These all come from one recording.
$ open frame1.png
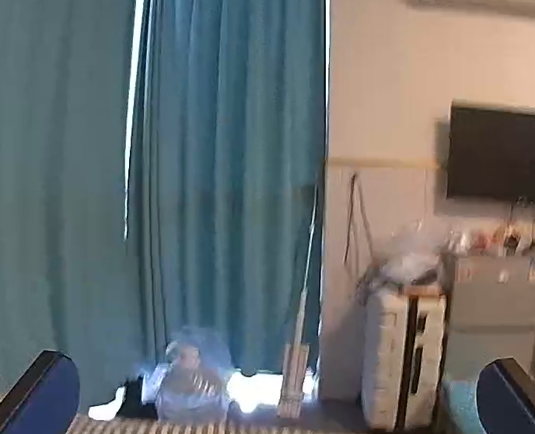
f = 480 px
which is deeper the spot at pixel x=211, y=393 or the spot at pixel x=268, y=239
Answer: the spot at pixel x=268, y=239
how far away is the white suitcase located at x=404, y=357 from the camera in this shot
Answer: ~1.78 metres
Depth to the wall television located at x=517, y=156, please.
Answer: ~1.97 metres
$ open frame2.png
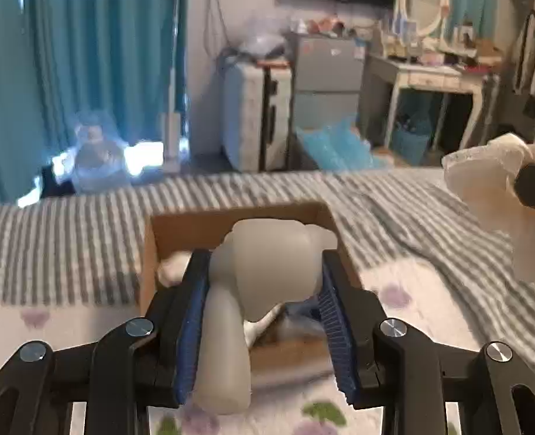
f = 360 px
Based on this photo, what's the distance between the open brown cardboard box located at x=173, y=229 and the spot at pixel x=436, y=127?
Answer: ~2.52 metres
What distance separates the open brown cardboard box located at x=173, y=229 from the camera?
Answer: ~0.43 metres
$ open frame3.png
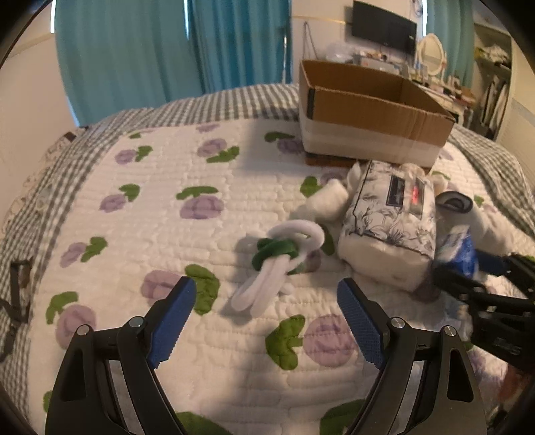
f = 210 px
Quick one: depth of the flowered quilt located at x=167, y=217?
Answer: ~0.22 metres
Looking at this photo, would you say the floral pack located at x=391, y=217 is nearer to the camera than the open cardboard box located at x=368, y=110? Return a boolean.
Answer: true
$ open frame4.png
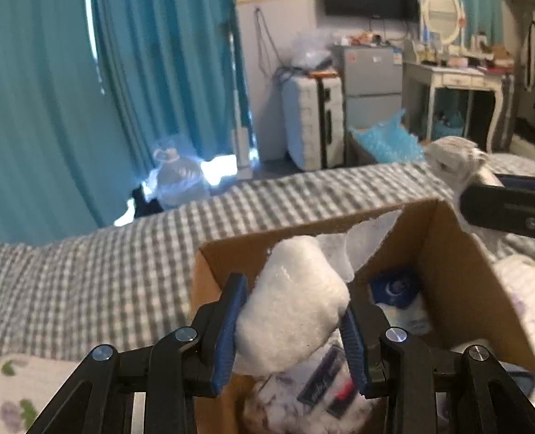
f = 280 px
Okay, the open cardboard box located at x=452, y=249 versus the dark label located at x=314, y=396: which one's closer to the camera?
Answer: the dark label
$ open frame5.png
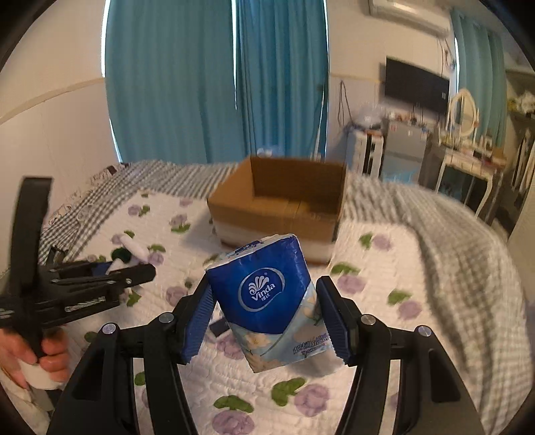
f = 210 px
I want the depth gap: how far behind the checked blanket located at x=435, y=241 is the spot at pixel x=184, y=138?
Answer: ~0.97 metres
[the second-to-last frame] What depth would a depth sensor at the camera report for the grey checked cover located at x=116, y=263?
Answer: ~0.36 metres
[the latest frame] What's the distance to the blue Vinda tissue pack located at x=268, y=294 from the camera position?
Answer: ~0.10 metres
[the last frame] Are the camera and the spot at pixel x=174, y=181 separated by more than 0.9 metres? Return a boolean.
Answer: false
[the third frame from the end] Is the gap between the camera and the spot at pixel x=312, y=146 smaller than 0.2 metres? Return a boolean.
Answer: false
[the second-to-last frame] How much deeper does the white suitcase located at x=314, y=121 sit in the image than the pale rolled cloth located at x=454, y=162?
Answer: ~1.42 metres
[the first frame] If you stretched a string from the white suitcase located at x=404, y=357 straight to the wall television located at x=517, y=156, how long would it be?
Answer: ~1.05 metres
